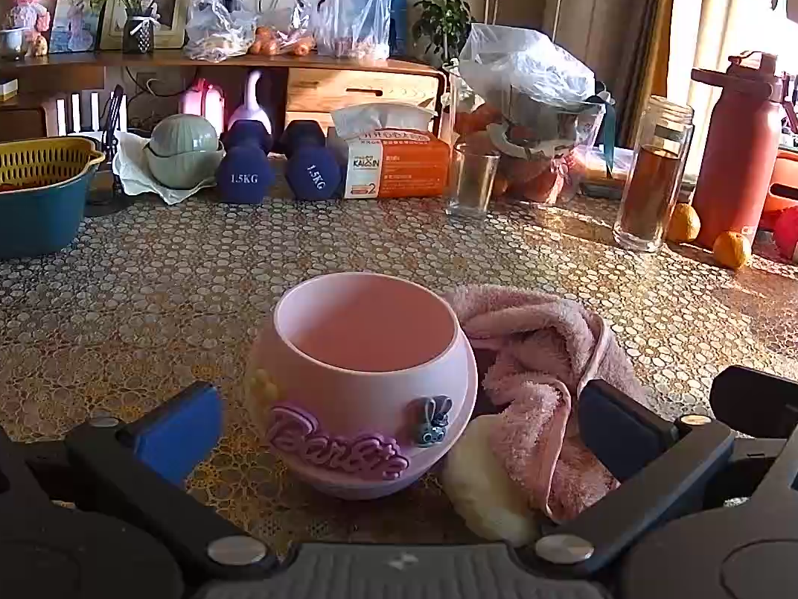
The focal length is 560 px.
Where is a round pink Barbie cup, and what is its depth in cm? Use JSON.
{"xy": [366, 390], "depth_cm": 20.8}
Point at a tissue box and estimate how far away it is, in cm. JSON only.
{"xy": [396, 163], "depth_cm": 63.6}
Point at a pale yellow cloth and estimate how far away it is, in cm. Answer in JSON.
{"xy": [489, 491], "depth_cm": 23.6}
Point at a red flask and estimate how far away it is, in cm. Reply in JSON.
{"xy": [738, 144], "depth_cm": 59.4}
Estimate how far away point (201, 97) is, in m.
1.693
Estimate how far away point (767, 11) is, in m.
1.654
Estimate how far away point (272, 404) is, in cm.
21.8
